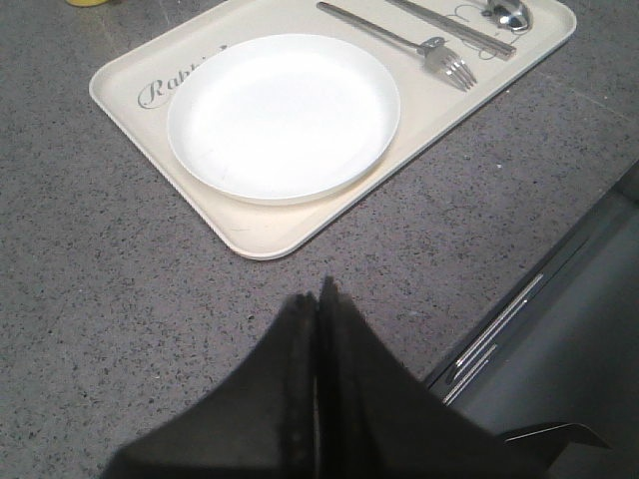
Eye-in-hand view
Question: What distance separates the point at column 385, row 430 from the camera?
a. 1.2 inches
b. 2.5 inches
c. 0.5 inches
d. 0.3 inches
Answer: b

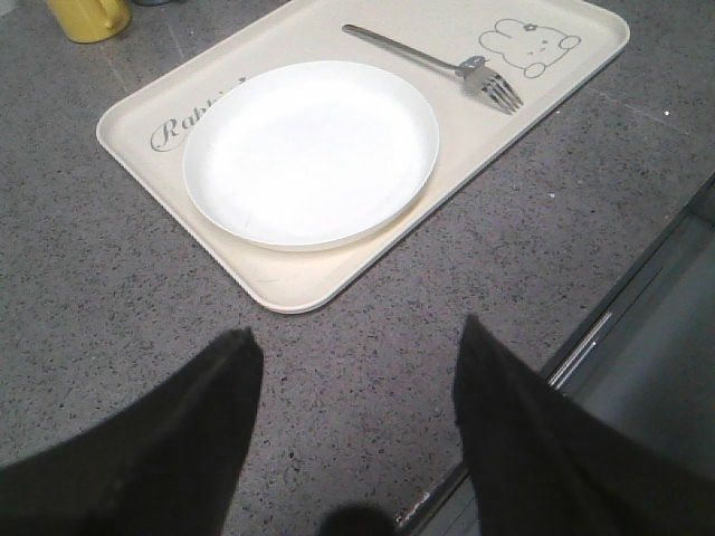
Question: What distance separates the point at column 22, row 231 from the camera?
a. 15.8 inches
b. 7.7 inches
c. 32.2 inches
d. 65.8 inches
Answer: a

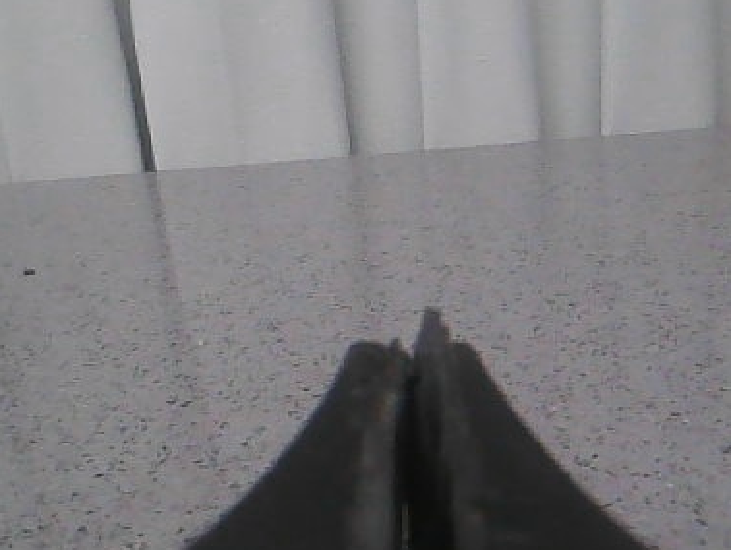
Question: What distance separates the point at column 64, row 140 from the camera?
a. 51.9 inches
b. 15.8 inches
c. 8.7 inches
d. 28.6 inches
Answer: d

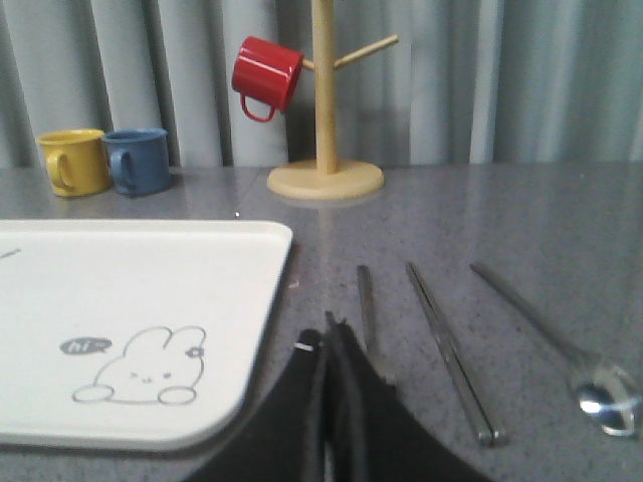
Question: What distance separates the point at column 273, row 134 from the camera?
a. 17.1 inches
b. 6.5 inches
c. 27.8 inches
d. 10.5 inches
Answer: c

